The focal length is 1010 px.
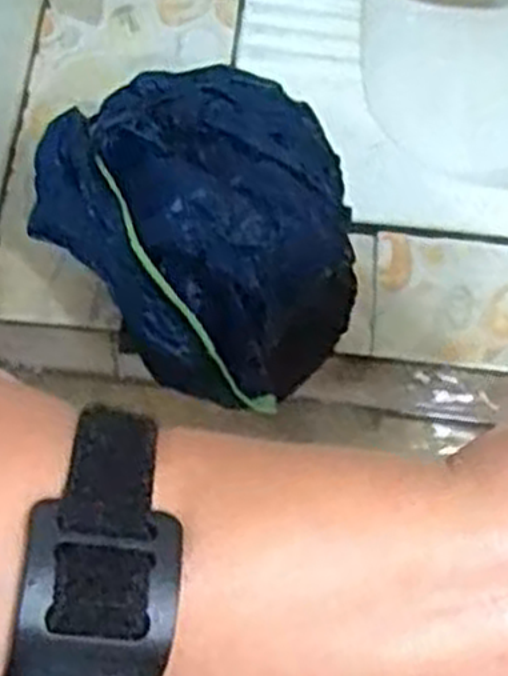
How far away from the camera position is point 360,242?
2.324 ft

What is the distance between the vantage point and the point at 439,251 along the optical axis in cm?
71.6

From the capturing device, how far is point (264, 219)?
53.3 centimetres

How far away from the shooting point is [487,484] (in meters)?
0.267

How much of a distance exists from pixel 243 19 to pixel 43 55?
16.1cm

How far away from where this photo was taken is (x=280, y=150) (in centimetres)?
54.9

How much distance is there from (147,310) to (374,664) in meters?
0.310

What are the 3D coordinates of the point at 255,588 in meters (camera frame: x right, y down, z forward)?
(0.000, 0.057, 0.243)

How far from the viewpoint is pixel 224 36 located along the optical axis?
0.778 meters

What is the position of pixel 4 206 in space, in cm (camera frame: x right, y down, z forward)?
(-17.6, -9.4, 70.2)

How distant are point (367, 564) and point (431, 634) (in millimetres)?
25

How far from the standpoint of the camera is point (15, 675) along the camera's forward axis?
0.771 ft

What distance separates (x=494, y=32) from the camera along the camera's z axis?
963mm

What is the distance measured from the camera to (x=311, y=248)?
1.796ft

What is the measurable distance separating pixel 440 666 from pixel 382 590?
0.026 m

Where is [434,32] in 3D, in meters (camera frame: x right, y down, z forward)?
(0.175, -0.297, 0.960)

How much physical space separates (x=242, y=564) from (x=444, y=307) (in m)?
0.485
